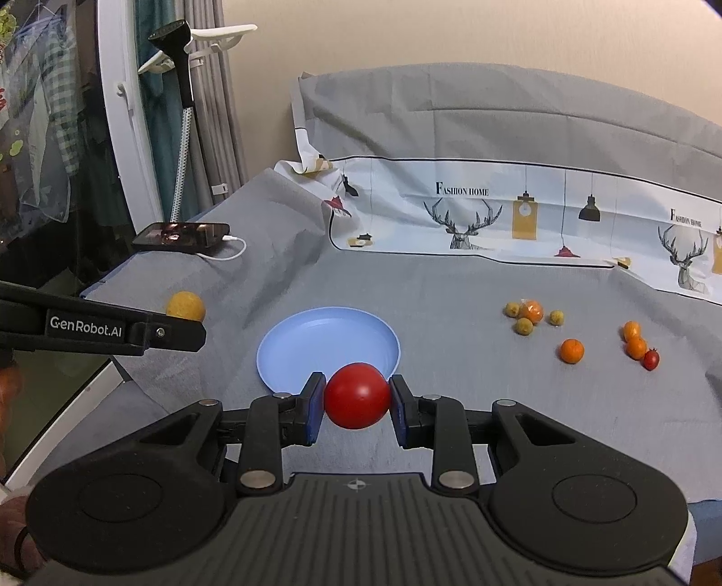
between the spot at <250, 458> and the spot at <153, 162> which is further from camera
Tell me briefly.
Looks like the spot at <153, 162>.

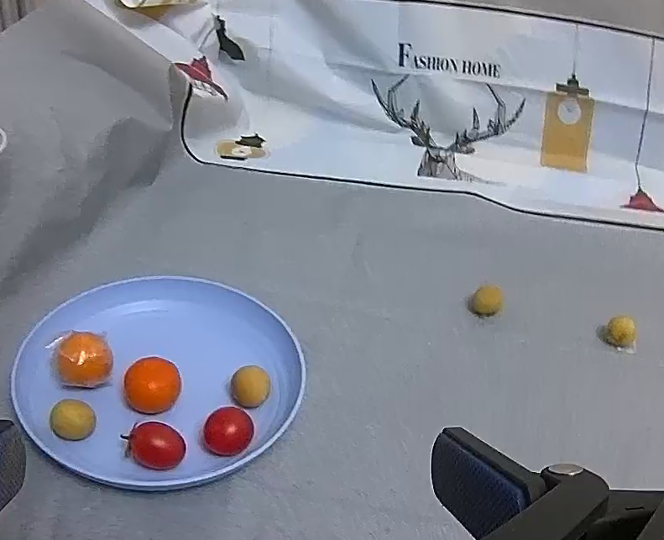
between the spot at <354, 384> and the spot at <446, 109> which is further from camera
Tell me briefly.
Looks like the spot at <446, 109>.

